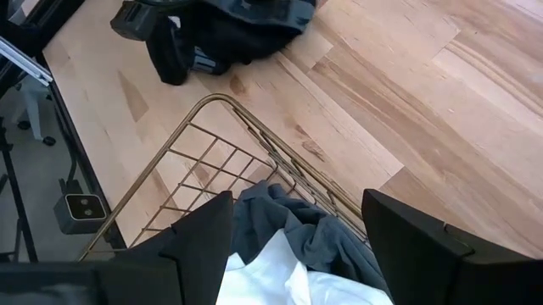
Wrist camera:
Euclidean distance, fingertips → the dark grey garment at (327,246), in cm? A rough figure will do. Tell me briefly.
The fingertips are 12 centimetres from the dark grey garment at (327,246).
